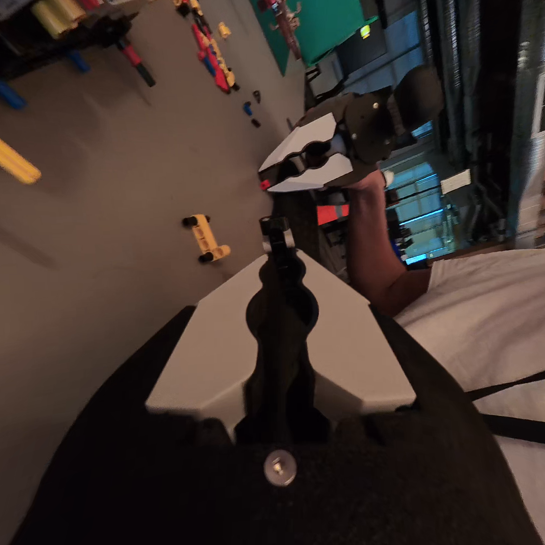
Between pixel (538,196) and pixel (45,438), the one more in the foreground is pixel (45,438).
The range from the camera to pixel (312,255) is 328 mm.
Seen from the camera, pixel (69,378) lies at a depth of 96 mm.
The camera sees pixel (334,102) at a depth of 301 mm.
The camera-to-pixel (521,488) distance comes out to 192 mm.
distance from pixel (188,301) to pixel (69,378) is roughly 67 mm
